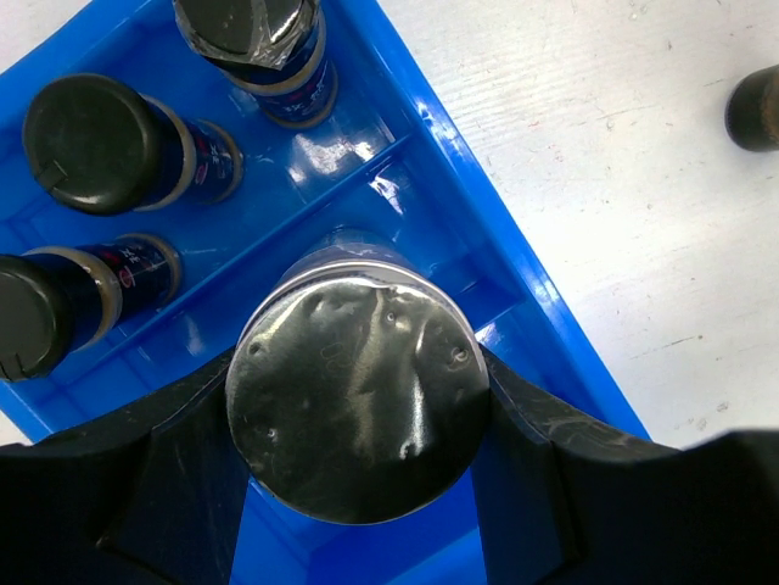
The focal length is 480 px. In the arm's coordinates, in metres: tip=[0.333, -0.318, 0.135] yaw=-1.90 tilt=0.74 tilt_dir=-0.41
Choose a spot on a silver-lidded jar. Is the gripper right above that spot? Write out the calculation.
Silver-lidded jar: pixel (358, 384)
Spot straight below the gripper: (363, 350)
Offset right in the image ≈ -0.003 m
Offset up in the image ≈ 0.004 m
Image right, in the arm's axes = (cos(yaw), sin(yaw)) = (cos(-1.90), sin(-1.90)) = (-0.323, -0.946)
Image up, in the arm's axes = (-sin(yaw), cos(yaw)) = (0.946, -0.323)
Move = offset right × image right + offset up × image up = -0.003 × (-0.323, -0.946) + 0.004 × (0.946, -0.323) = (0.005, 0.002) m
Goal = tip + move = (0.333, -0.318) + (0.005, 0.002) = (0.338, -0.316) m
Length of the move = √(0.005² + 0.002²) = 0.005 m
Lined up (within 0.02 m)? 0.005 < 0.02, so yes
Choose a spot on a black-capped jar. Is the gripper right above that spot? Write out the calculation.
Black-capped jar: pixel (110, 149)
Spot straight below the gripper: (363, 350)
Offset right in the image ≈ -0.074 m
Offset up in the image ≈ 0.061 m
Image right, in the arm's axes = (cos(yaw), sin(yaw)) = (cos(-1.90), sin(-1.90)) = (-0.323, -0.946)
Image up, in the arm's axes = (-sin(yaw), cos(yaw)) = (0.946, -0.323)
Move = offset right × image right + offset up × image up = -0.074 × (-0.323, -0.946) + 0.061 × (0.946, -0.323) = (0.082, 0.050) m
Goal = tip + move = (0.333, -0.318) + (0.082, 0.050) = (0.415, -0.268) m
Length of the move = √(0.082² + 0.050²) = 0.096 m
Lined up (within 0.02 m)? 0.096 ≥ 0.02, so no
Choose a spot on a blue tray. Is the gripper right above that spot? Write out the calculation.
Blue tray: pixel (387, 170)
Spot straight below the gripper: (363, 350)
Offset right in the image ≈ 0.015 m
Offset up in the image ≈ 0.067 m
Image right, in the arm's axes = (cos(yaw), sin(yaw)) = (cos(-1.90), sin(-1.90)) = (-0.323, -0.946)
Image up, in the arm's axes = (-sin(yaw), cos(yaw)) = (0.946, -0.323)
Move = offset right × image right + offset up × image up = 0.015 × (-0.323, -0.946) + 0.067 × (0.946, -0.323) = (0.059, -0.036) m
Goal = tip + move = (0.333, -0.318) + (0.059, -0.036) = (0.392, -0.354) m
Length of the move = √(0.059² + (-0.036)²) = 0.069 m
Lined up (within 0.02 m)? 0.069 ≥ 0.02, so no
